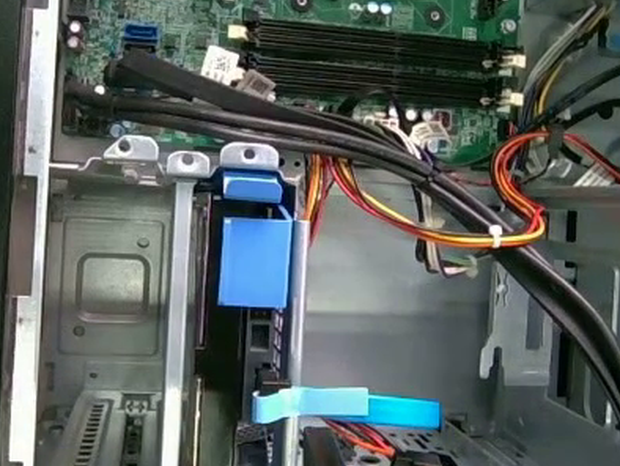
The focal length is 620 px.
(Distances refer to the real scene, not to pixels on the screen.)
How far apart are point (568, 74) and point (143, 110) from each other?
25.3 cm

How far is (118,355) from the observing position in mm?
327

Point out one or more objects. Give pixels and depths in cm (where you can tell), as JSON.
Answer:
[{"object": "blue cable", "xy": [346, 408]}, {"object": "disk", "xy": [260, 263], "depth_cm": 18.5}]

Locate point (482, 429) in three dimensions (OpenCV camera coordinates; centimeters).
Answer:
(9.9, 11.4, 37.8)

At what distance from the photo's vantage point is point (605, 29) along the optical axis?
37.9 cm

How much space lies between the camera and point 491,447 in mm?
351

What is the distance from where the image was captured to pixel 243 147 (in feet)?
0.597

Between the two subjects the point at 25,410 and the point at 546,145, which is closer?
the point at 25,410

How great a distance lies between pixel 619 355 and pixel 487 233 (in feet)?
0.219

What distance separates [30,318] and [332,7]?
0.241m

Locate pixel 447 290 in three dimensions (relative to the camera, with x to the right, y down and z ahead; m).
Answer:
(0.080, 0.033, 0.375)

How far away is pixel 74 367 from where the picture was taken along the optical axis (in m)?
0.321

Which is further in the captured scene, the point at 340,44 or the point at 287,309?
the point at 340,44

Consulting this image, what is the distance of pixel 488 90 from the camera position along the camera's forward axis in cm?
34.8

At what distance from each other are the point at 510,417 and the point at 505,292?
87mm

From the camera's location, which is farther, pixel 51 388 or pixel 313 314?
pixel 313 314

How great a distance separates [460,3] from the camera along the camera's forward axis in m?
0.350

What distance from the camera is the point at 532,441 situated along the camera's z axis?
340mm
